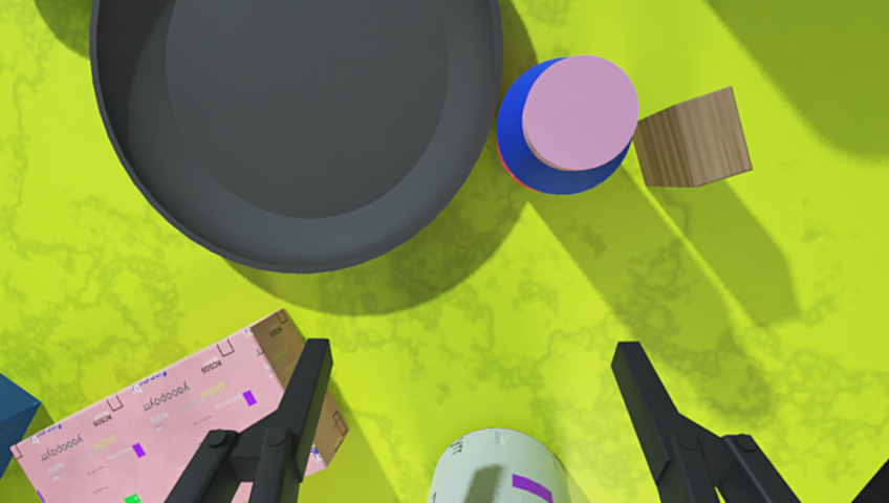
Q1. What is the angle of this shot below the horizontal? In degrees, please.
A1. 79 degrees

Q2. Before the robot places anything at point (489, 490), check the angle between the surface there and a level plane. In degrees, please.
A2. 90 degrees

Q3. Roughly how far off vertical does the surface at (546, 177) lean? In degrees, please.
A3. 25 degrees

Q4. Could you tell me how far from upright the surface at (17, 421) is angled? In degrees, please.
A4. 0 degrees

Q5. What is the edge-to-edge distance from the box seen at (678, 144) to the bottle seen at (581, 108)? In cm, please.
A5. 2 centimetres

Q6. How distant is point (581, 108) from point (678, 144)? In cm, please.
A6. 7 centimetres

